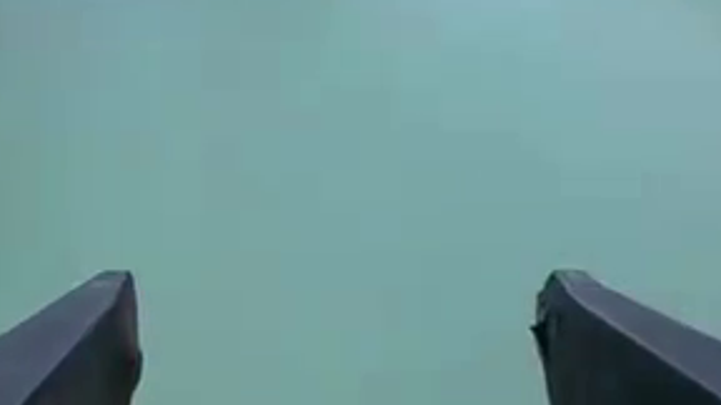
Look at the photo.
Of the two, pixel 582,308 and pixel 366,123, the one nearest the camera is pixel 582,308.
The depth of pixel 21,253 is 33.8 centimetres.
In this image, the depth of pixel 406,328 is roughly 31.1 centimetres.
